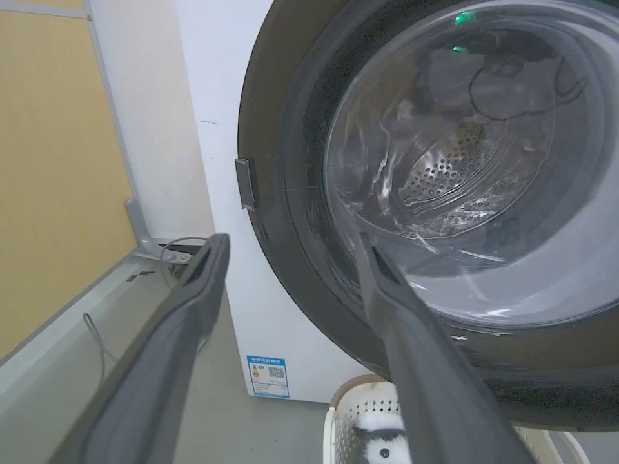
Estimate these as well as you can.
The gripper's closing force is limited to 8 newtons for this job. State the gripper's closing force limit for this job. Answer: The closing force limit is 8 newtons.
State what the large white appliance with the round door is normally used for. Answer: It is normally used for washing clothes.
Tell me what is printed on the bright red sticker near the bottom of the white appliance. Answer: The sticker is blue and white, not red.
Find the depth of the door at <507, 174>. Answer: approximately 399 mm
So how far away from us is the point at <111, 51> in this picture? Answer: approximately 827 mm
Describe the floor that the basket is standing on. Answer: A plain grey floor
